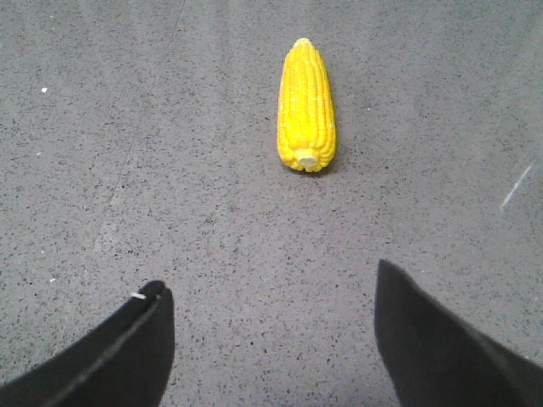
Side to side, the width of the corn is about 48 mm.
